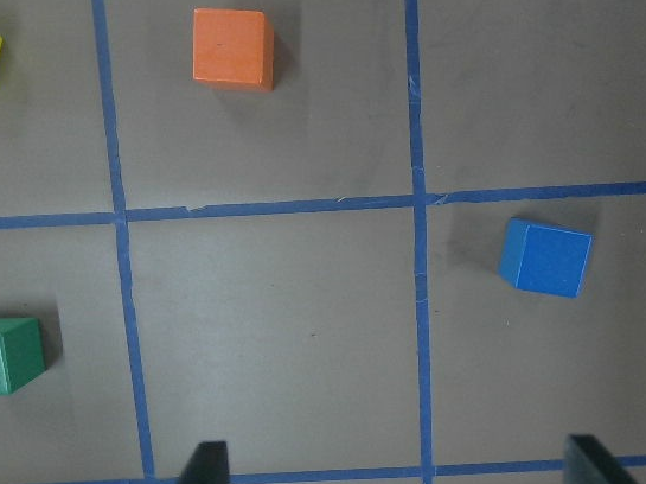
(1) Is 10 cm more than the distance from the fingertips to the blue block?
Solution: no
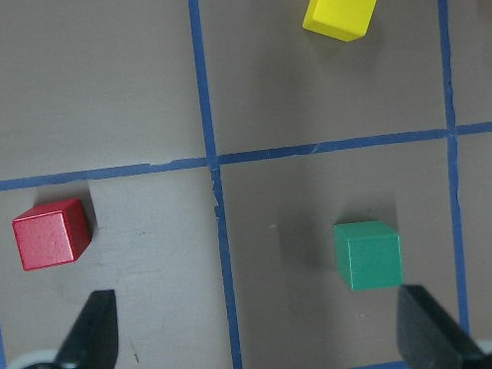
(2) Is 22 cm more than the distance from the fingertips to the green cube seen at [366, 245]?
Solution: no
